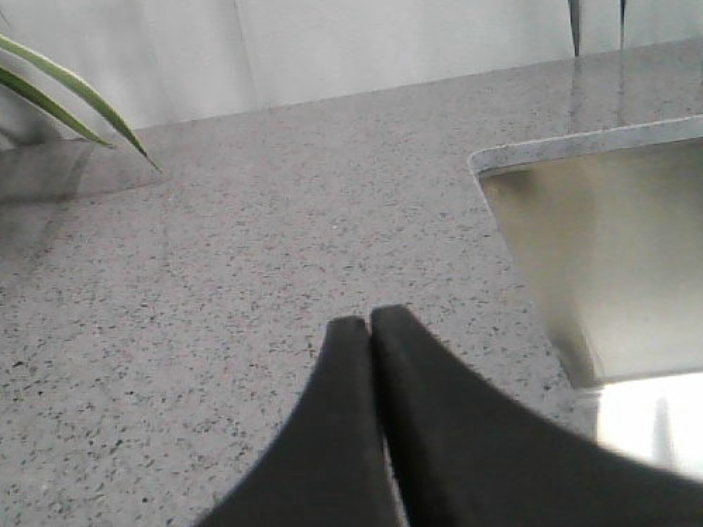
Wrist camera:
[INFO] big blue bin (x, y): can't see any big blue bin
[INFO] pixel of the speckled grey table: (158, 274)
